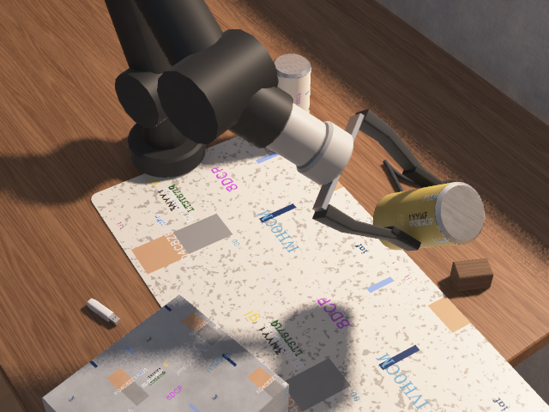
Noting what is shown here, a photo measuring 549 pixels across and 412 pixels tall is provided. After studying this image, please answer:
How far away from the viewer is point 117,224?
122.7 centimetres

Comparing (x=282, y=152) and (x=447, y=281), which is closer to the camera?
(x=282, y=152)

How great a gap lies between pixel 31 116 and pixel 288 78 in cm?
40.8

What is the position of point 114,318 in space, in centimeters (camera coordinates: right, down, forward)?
(-19.1, 13.4, 111.2)

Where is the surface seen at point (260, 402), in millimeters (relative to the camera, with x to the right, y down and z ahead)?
(-15, 204, 963)

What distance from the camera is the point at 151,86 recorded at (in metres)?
1.180

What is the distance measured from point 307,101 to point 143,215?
0.892 feet

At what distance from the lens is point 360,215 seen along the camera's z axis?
123.9cm

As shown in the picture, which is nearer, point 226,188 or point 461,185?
point 461,185

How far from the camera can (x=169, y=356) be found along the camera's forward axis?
100.2 cm

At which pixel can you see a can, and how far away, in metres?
(433, 215), 0.962 metres

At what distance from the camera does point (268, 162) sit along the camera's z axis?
1.309 meters

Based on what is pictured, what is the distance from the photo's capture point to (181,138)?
127.5cm

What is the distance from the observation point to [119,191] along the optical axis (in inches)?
49.96

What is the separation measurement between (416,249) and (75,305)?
425mm

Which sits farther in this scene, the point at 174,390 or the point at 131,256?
the point at 131,256

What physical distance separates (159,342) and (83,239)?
25.5 cm

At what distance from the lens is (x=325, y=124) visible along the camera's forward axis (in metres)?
0.962
